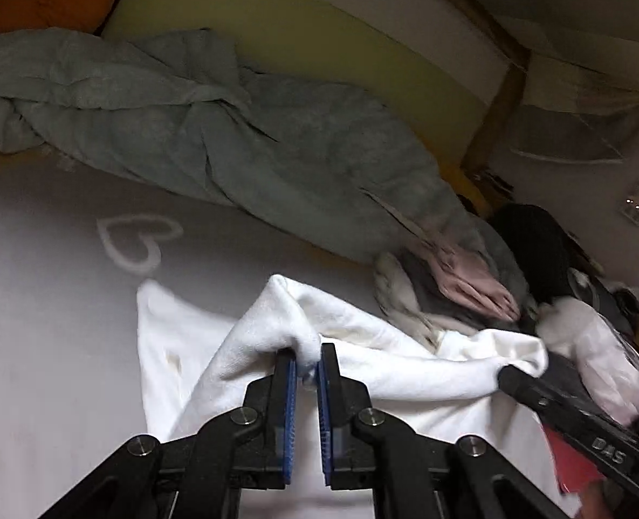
<question>camera distance: the small white garment @ (358, 365) less than point (528, 384)? (Y/N)</question>
<answer>Y.</answer>
<question>distance camera point (396, 71)
[metres] Round it.</question>
<answer>1.02 meters.</answer>
<question>By how much does the camera's distance to point (275, 139) exceed its distance to point (213, 157) (metres)? Round it.</question>
<answer>0.16 meters.</answer>
<question>Estimate the distance between the camera and point (445, 302). [metres] Round it.</question>
<answer>0.45 meters.</answer>
<question>Estimate the real-world distance between the small white garment @ (358, 365) and point (275, 139). [metres] Round it.</question>
<answer>0.63 meters.</answer>
<question>From where this photo was taken, how far away is point (277, 247) (metres)? Round it.</question>
<answer>0.51 meters.</answer>
<question>How far away does point (458, 325) sit from the point where this was shot (metres)? Round it.</question>
<answer>0.44 meters.</answer>
